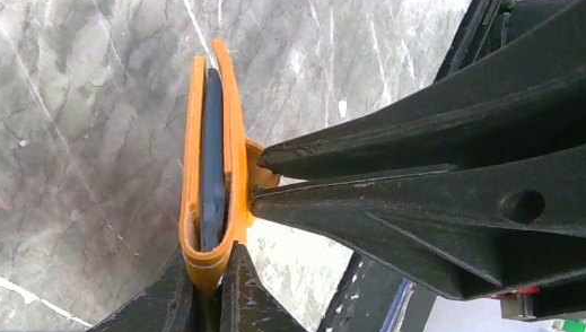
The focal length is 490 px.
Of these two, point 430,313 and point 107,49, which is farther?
point 430,313

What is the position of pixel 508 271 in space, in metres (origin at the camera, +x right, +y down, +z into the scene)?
(0.064, 0.032, 0.152)

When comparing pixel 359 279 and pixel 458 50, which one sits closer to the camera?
pixel 359 279

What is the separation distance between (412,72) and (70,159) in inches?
9.90

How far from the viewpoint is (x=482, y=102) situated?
0.13 meters

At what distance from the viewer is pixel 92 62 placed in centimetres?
17.6

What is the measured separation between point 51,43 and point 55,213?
6.1 cm

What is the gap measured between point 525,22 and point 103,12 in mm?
347

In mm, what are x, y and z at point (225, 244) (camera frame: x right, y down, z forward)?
(-15, 17, 104)

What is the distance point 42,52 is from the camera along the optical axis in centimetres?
16.2

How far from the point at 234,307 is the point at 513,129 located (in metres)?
0.09

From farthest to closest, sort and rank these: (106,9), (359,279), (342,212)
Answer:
(359,279)
(106,9)
(342,212)

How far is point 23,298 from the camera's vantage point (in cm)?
16.2

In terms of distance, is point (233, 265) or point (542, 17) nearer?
point (233, 265)

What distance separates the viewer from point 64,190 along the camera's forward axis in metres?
0.17

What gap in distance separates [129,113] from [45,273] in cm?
6.9

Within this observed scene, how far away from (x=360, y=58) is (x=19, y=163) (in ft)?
0.68

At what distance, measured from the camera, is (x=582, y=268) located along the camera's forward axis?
12.9cm

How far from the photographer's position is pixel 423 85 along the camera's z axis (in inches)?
14.47

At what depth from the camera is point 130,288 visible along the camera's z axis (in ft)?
0.64

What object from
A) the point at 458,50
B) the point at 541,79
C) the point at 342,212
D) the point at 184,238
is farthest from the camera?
the point at 458,50

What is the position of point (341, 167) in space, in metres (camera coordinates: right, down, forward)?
(0.015, 0.001, 0.162)

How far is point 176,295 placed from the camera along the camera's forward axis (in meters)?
0.09
